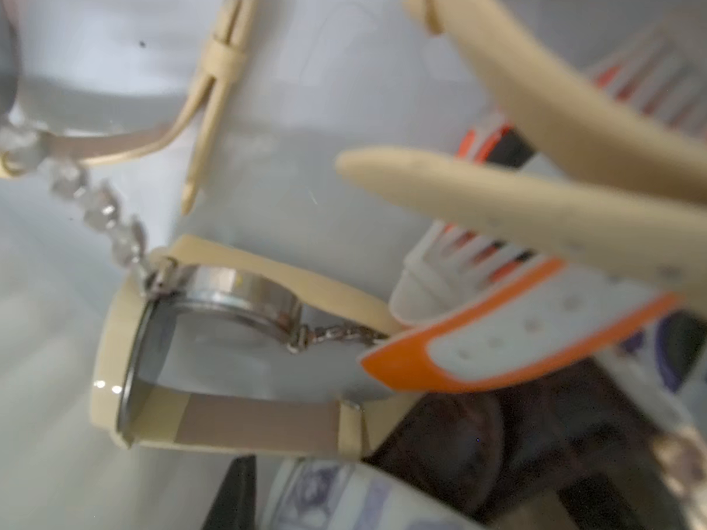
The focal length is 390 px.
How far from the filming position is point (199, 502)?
97 millimetres

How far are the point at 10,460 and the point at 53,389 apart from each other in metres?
0.02

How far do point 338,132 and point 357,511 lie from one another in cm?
6.4

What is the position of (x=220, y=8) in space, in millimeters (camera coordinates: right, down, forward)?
(-23, -42, 64)

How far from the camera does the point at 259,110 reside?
0.251 feet

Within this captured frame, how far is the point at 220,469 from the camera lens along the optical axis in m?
0.10

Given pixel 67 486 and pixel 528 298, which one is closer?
pixel 528 298

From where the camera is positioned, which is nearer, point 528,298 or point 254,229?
point 528,298

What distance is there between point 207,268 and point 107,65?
4.7cm

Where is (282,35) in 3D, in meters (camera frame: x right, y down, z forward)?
(-0.014, -0.040, 0.071)

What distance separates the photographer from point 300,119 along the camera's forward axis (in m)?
0.08

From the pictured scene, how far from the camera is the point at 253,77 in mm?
74

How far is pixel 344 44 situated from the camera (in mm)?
72

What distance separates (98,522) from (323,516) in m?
0.05

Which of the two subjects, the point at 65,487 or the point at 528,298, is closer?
the point at 528,298

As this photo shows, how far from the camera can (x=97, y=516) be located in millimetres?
79

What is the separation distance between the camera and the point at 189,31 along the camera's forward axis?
0.07 metres

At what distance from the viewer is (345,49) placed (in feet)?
0.24

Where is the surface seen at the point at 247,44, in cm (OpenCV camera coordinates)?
(-2.0, -3.9, 7.1)

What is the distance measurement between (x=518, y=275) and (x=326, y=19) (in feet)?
0.17

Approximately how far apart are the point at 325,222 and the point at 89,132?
0.184 ft
